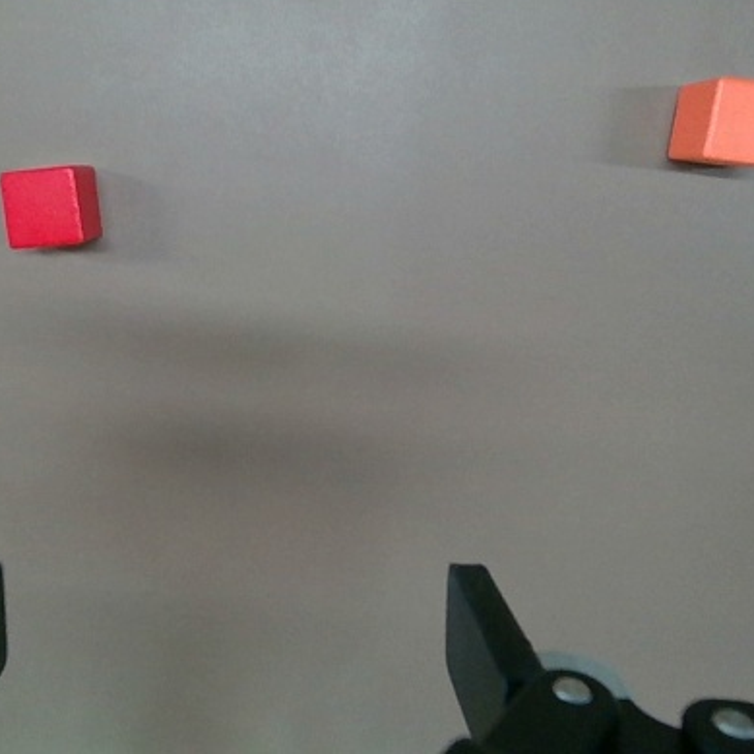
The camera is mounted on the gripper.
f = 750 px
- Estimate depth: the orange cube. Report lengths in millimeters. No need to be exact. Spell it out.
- four hundred sixty-three millimetres
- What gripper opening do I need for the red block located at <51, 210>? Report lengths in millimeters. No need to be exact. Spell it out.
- fifty-nine millimetres
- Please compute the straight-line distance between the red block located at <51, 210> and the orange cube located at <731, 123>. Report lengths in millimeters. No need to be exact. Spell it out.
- four hundred twenty-nine millimetres
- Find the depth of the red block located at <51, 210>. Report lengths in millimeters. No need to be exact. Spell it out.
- four hundred seventy-seven millimetres
